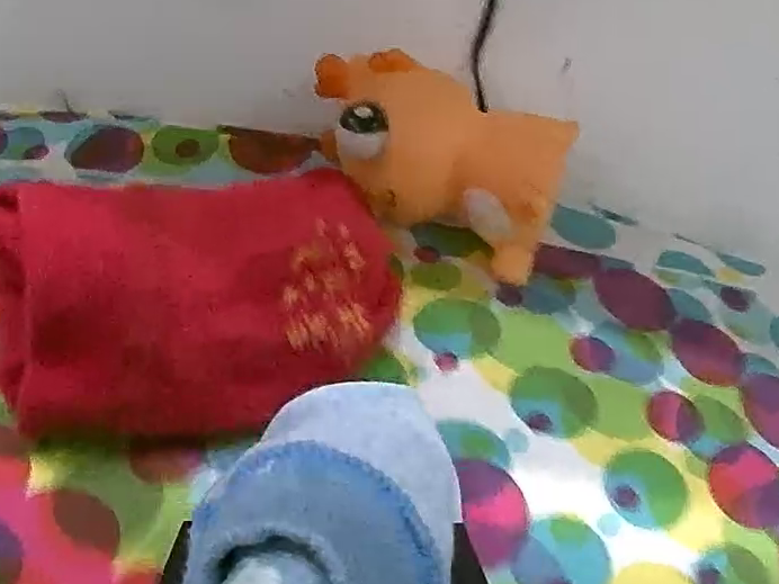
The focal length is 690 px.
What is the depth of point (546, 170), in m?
0.173
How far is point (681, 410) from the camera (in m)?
0.173
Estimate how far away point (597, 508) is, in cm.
15.2
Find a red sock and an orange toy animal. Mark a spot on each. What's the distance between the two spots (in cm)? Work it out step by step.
Red sock: at (146, 311), depth ≈ 12.7 cm
Orange toy animal: at (428, 159), depth ≈ 18.1 cm
Gap across the image ≈ 7.7 cm
Depth gap = 18.1 - 12.7 = 5.4 cm
Straight-line distance = √(gap across the image² + depth gap²) = √(7.7² + 5.4²) = 9.4 cm
